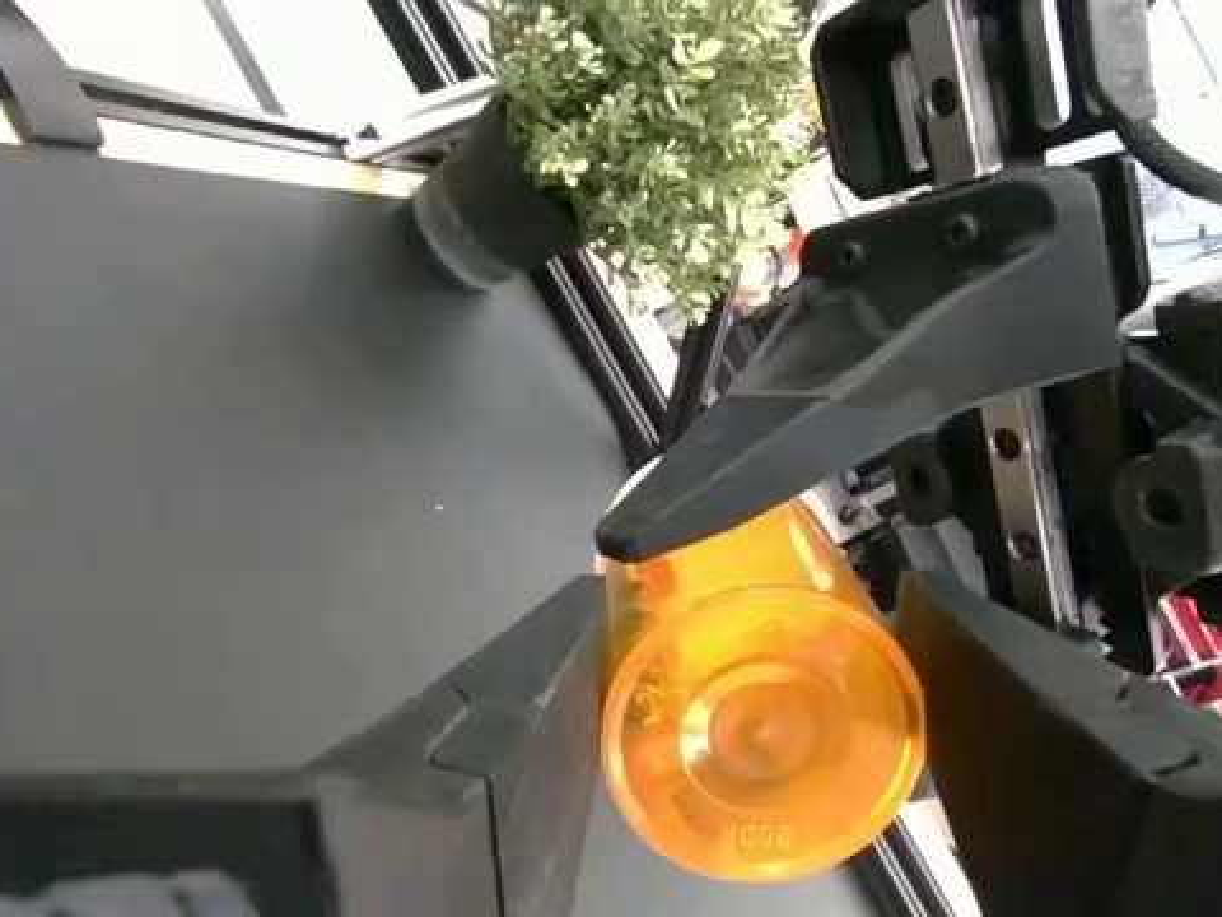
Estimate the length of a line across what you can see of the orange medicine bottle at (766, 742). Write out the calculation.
True size ~ 4.2 cm
Edge pixels: (701, 544), (809, 873)
Size in pixels = sqrt((809 - 701)**2 + (873 - 544)**2) = 346 px
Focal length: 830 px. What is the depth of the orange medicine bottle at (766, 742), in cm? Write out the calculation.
Distance = focal length * true size / size in pixels = 830 * 4.2 / 346 = 10.1 cm
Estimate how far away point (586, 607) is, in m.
0.092
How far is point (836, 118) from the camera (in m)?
0.159
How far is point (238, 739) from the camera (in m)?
0.227
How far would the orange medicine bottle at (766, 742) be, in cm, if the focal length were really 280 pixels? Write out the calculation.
Distance = focal length * true size / size in pixels = 280 * 4.2 / 346 = 3.4 cm
